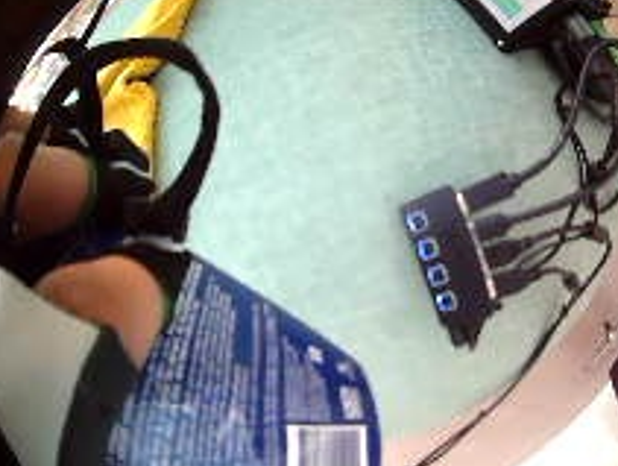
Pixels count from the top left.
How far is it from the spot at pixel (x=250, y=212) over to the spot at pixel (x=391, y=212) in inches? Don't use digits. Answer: four inches
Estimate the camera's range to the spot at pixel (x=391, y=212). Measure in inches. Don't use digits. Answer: six inches
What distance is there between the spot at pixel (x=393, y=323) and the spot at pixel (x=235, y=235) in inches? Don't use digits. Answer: six inches
